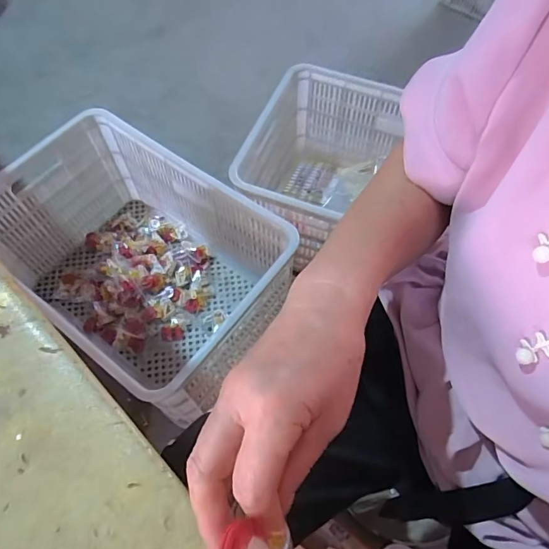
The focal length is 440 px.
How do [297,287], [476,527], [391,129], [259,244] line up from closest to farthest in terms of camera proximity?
1. [297,287]
2. [476,527]
3. [259,244]
4. [391,129]

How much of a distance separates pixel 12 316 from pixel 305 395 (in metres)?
0.231

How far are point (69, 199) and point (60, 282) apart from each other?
0.218 m

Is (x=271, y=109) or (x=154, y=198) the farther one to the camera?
(x=154, y=198)

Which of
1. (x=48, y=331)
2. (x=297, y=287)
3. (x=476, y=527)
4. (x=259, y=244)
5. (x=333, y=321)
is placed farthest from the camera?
(x=259, y=244)

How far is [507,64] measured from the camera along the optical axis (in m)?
0.231

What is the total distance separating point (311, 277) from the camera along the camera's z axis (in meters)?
0.277

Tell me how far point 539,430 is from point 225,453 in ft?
0.663

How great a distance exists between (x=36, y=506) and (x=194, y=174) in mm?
763

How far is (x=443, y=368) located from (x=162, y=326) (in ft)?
2.694

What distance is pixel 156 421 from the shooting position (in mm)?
983

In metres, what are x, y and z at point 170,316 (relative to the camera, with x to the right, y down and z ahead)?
(-0.256, 0.104, 1.083)

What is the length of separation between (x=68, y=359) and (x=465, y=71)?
1.024 ft

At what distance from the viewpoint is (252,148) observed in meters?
1.035

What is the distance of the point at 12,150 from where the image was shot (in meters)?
1.468

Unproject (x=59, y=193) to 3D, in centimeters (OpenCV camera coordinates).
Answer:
(-52.1, -19.7, 106.4)

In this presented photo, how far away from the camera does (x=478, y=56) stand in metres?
0.237

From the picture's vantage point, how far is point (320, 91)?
1.149 m

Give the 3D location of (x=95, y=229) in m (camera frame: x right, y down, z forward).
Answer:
(-0.497, -0.126, 1.220)

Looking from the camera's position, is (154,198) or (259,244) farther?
(154,198)

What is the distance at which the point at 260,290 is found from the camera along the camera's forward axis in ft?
2.619

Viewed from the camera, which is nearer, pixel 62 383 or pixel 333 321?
pixel 333 321

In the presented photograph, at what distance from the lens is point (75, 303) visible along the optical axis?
1.118m
